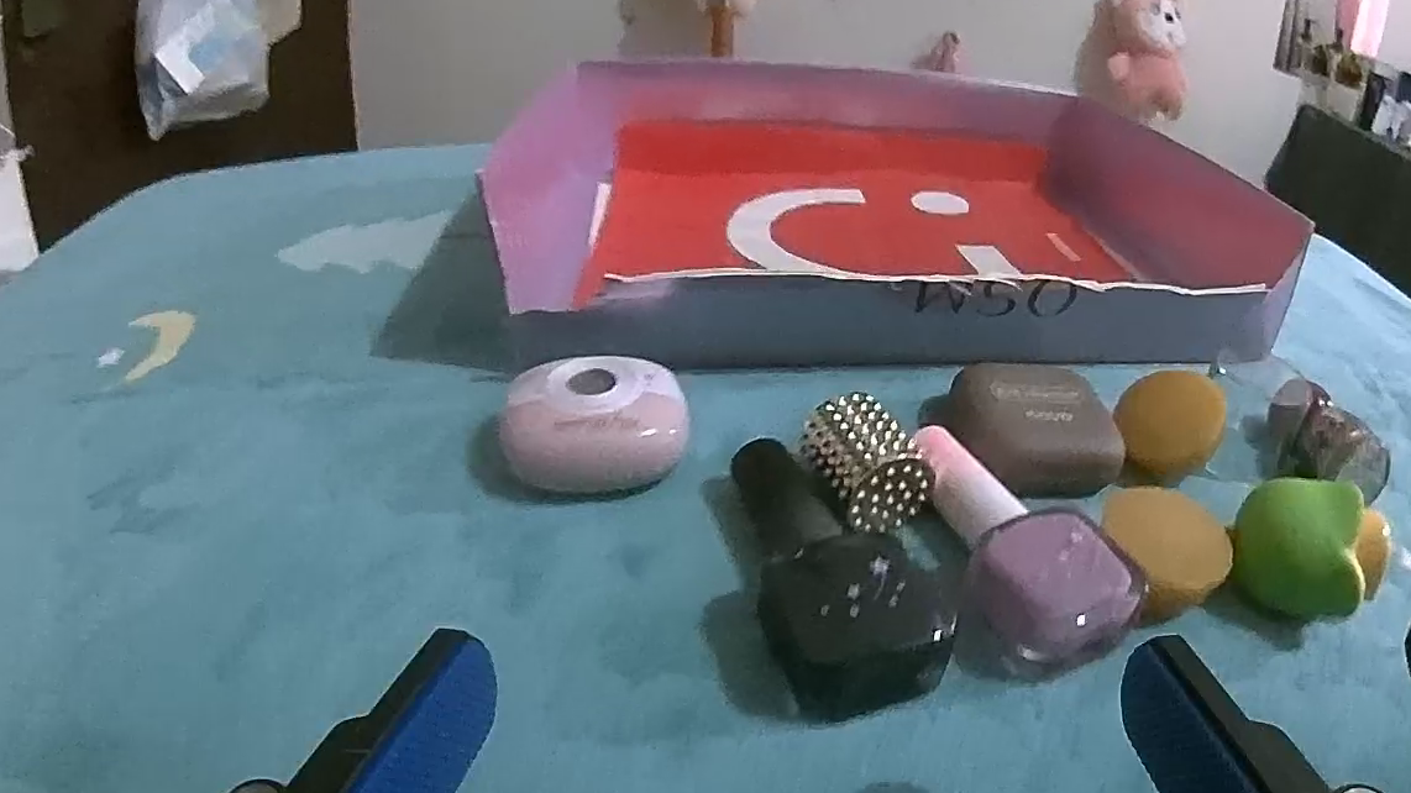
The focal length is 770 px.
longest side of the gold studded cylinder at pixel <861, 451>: 3.8 cm.
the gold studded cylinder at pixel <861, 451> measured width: 2.4 cm.
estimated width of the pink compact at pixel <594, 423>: 5.0 cm.
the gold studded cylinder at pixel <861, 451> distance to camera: 18.8 cm.
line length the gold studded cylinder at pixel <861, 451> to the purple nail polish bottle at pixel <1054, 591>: 5.9 cm.
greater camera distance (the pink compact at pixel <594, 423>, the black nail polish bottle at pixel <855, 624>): The pink compact.
